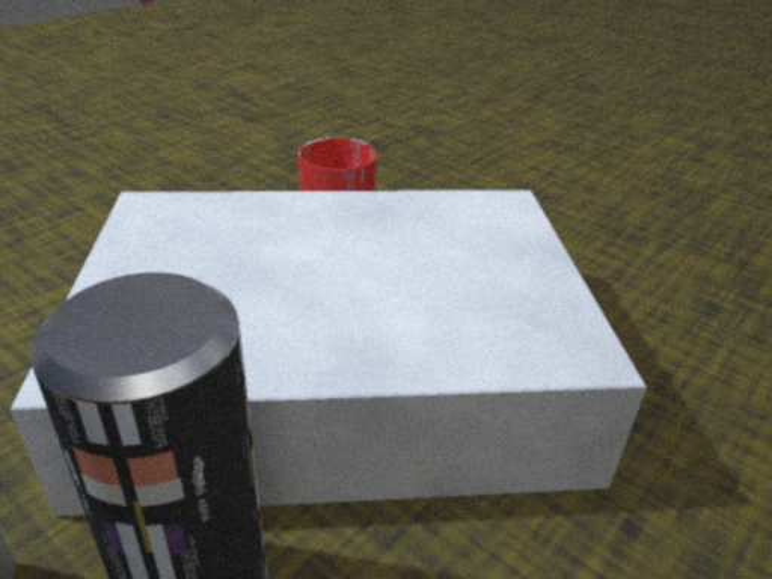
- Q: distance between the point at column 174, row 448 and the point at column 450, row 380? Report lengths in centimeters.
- 12.2 cm.
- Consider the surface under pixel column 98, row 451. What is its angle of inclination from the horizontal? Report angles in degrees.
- 90 deg.
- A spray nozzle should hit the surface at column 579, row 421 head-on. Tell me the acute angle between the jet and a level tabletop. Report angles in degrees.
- 0 deg.
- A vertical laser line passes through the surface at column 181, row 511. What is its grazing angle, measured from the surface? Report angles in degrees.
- 0 deg.
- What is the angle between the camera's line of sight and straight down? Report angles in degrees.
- 55 deg.
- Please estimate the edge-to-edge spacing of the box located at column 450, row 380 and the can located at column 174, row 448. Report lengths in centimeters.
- 1.2 cm.
